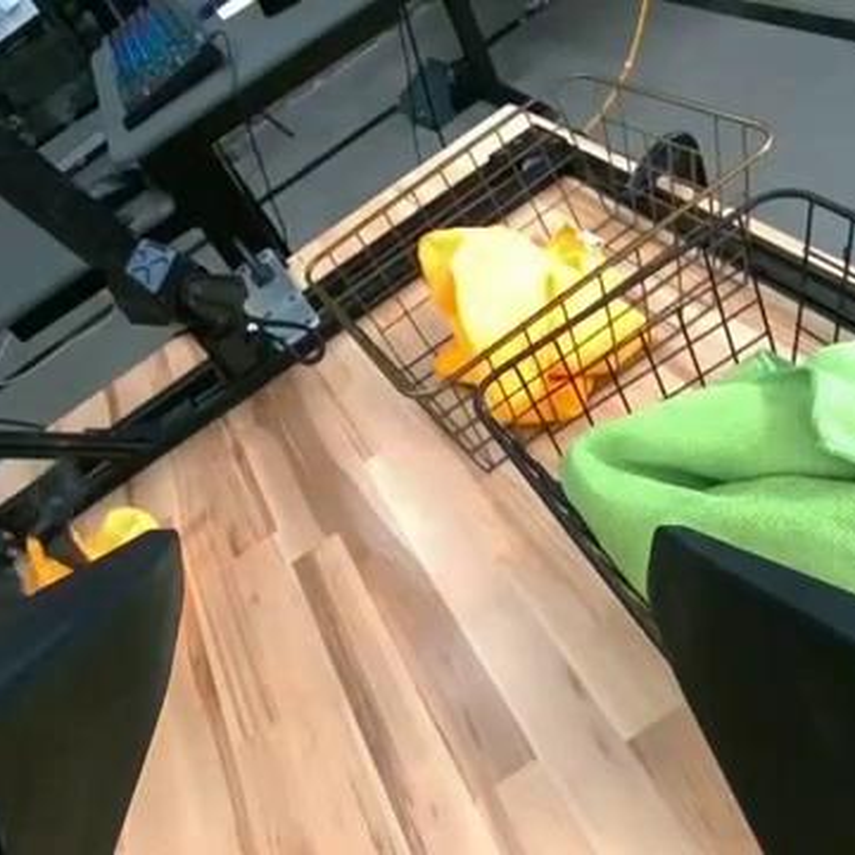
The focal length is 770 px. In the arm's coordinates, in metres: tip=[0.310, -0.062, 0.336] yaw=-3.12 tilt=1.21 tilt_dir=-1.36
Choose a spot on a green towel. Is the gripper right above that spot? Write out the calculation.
Green towel: pixel (827, 476)
Going straight down, the gripper lands: below the picture
Offset right in the picture ≈ 0.100 m
Offset up in the picture ≈ 0.152 m
Picture right, in the arm's axes = (cos(yaw), sin(yaw)) = (cos(-3.12), sin(-3.12)) = (-1.000, -0.022)
Picture up, in the arm's axes = (-sin(yaw), cos(yaw)) = (0.022, -1.000)
Move = offset right * picture right + offset up * picture up = 0.100 * (-1.000, -0.022) + 0.152 * (0.022, -1.000) = (-0.097, -0.154) m
New position = tip + move = (0.310, -0.062) + (-0.097, -0.154) = (0.213, -0.216) m
Distance to move = sqrt((-0.097)^2 + (-0.154)^2) = 0.182 m
Lined up (within 0.02 m)? 0.182 >= 0.02, so no
